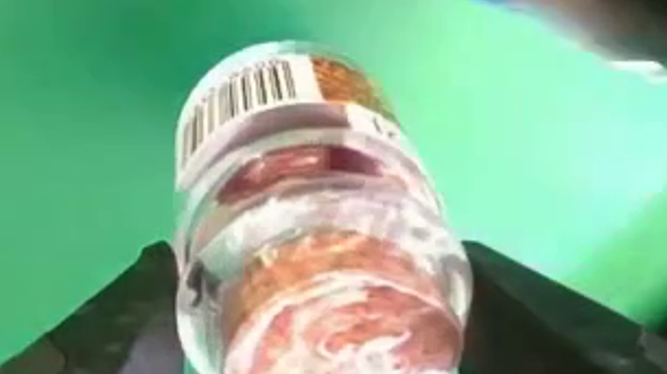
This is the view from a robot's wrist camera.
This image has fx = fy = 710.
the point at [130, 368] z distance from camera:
70 mm
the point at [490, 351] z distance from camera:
93 mm
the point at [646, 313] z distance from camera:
210 mm
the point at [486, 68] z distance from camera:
165 mm
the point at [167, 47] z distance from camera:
143 mm
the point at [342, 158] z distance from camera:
95 mm
